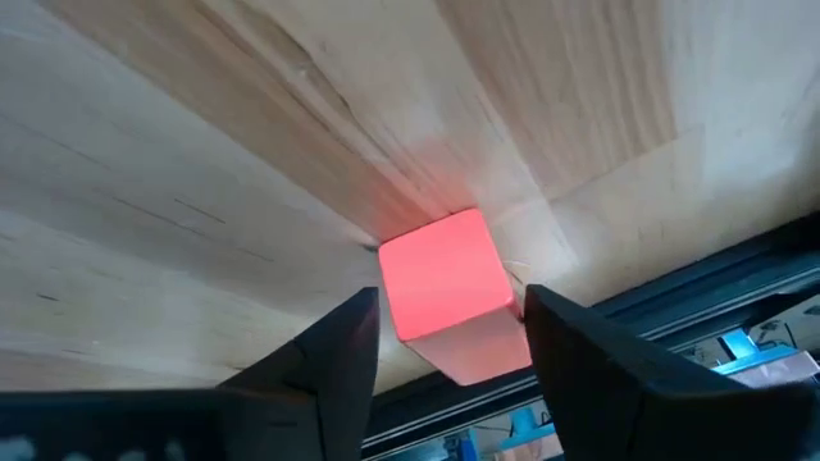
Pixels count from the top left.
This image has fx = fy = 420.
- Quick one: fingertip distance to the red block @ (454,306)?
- 0.4 inches.
